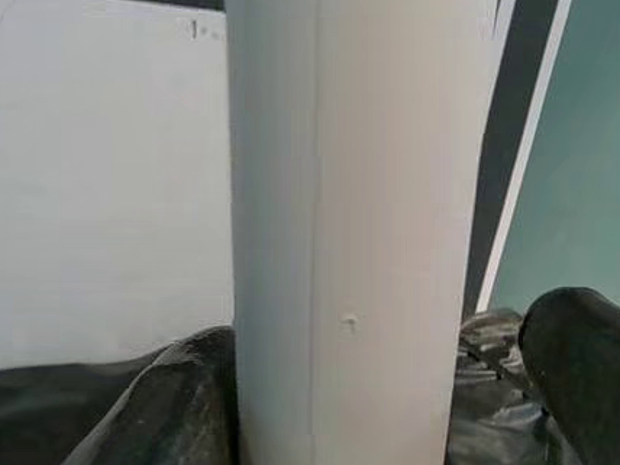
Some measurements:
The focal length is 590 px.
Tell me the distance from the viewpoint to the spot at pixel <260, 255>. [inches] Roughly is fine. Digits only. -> 3
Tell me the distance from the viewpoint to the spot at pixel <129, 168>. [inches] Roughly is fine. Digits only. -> 21
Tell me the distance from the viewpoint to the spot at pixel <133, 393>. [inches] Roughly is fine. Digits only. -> 3
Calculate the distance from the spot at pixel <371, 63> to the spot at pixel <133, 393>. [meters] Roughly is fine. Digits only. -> 0.05
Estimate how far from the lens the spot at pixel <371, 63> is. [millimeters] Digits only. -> 63
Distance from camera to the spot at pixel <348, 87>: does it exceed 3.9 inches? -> no
